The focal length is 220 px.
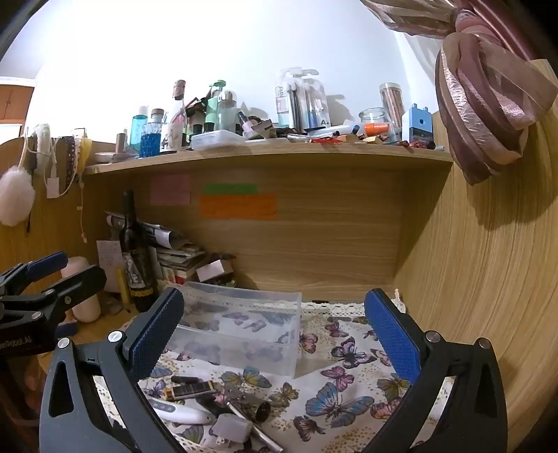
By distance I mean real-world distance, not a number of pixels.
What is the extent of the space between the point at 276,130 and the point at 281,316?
1.230ft

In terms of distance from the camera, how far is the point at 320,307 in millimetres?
468

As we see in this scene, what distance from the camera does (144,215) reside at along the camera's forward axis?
1.944 feet

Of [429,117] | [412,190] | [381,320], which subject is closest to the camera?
[381,320]

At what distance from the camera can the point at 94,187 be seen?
41.4 centimetres

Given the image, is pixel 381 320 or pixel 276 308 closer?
pixel 381 320

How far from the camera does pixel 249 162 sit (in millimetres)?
371

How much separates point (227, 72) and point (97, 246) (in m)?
0.597

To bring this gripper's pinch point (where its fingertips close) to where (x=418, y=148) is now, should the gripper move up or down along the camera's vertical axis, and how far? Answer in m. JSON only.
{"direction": "up", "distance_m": 0.157}

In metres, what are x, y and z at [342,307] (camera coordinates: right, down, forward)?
(0.158, 0.177, 0.457)

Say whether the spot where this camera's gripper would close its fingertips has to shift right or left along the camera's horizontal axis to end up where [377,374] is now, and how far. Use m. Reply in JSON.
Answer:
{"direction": "right", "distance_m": 0.166}

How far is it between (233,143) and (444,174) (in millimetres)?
341

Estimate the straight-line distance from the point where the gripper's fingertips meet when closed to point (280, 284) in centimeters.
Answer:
44.0

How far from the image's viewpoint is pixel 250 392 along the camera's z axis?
24.8 centimetres

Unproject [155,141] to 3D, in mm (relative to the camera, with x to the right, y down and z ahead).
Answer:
(-235, -178, 353)

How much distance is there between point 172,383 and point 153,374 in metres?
0.039

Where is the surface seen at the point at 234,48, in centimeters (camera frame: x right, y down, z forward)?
(-11.6, -54.1, 45.8)

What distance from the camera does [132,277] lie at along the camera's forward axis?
15.95 inches

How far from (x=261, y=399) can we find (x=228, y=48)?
82.2cm

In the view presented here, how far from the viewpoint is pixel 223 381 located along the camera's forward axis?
0.873 ft

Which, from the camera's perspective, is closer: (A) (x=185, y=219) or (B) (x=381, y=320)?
(B) (x=381, y=320)

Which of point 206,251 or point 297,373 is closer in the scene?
point 297,373

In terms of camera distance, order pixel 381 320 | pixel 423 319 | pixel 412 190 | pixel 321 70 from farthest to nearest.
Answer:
pixel 321 70, pixel 412 190, pixel 423 319, pixel 381 320

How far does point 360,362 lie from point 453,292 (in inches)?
7.58

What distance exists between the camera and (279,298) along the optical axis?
1.393 ft

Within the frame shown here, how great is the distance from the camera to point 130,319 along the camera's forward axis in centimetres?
39.6

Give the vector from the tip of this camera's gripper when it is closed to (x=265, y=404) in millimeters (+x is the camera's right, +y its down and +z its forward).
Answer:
(-11, 189, 85)
